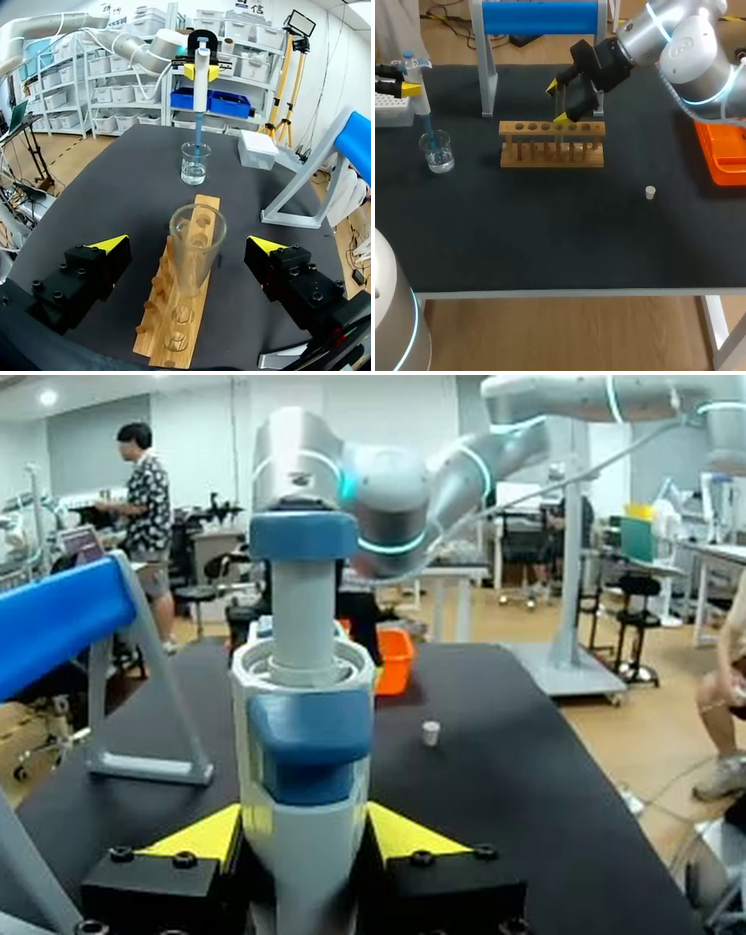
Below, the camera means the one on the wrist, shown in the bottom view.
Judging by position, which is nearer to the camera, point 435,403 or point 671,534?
point 671,534

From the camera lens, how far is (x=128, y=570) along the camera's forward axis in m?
0.443

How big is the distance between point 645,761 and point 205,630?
3257mm

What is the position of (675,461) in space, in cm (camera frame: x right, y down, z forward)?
(409.1, -240.4, 508.2)

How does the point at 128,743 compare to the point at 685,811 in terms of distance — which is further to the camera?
the point at 685,811

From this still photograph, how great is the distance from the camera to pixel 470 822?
0.470 m

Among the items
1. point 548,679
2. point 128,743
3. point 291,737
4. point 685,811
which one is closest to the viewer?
point 291,737

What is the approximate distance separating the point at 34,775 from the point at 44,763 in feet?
0.316

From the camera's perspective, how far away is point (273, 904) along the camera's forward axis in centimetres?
9.8

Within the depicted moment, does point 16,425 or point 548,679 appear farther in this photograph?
point 16,425

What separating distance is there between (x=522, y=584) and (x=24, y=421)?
6.614 m

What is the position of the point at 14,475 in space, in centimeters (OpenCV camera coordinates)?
(-451.2, -229.2, 458.3)

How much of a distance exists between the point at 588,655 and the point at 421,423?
3.514 meters

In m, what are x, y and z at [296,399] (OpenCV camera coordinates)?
(-0.784, -2.859, 4.785)

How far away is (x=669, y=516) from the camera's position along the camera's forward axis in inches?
142.11

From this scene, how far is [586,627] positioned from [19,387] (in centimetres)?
564.1

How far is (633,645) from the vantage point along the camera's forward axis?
113.62 inches

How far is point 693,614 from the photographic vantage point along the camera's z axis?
4011mm

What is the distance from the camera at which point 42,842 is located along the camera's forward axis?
0.384m

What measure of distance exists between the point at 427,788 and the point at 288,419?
1.501 feet

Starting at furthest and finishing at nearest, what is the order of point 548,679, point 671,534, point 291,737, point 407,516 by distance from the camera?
1. point 671,534
2. point 548,679
3. point 407,516
4. point 291,737

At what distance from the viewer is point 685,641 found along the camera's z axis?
3.408 metres

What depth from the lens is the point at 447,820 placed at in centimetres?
47.5
